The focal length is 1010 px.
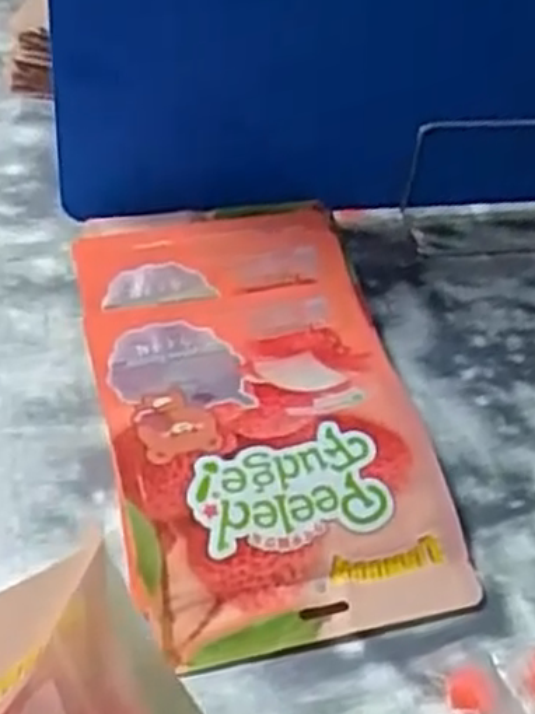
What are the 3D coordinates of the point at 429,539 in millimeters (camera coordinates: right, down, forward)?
(78, 88, 481)

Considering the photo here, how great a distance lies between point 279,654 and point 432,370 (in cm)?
21.7

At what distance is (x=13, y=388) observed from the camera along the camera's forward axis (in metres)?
0.555

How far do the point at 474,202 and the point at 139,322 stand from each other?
0.915ft

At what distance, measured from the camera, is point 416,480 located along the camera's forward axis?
496 mm

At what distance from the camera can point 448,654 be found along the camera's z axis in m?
0.441

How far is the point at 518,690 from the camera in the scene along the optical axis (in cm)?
43.7

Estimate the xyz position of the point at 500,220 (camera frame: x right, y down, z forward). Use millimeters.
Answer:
(167, -97, 717)

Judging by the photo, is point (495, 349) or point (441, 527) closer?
point (441, 527)

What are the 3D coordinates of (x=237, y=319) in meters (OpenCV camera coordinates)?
(-0.017, -0.021, 0.579)

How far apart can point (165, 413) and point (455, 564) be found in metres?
0.162

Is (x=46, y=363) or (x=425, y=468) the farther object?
(x=46, y=363)

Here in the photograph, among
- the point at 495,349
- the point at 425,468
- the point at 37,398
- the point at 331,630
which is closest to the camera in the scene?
the point at 331,630

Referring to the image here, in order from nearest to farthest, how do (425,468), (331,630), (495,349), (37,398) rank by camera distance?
1. (331,630)
2. (425,468)
3. (37,398)
4. (495,349)

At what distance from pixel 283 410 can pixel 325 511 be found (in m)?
0.061

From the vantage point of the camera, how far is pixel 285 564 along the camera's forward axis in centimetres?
46.7

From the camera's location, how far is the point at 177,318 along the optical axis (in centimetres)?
57.4

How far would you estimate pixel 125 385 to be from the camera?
1.741ft

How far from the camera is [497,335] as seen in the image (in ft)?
2.046

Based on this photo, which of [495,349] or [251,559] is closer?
[251,559]

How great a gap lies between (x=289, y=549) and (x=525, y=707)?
0.413 feet

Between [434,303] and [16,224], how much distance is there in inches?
11.05

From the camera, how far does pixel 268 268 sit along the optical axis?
1.980 ft
